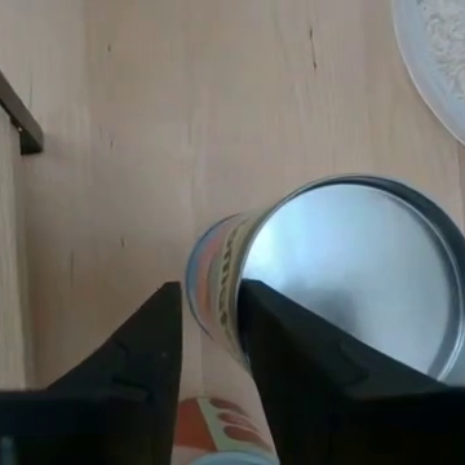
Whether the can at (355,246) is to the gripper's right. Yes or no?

Yes.

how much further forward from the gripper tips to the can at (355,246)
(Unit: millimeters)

5

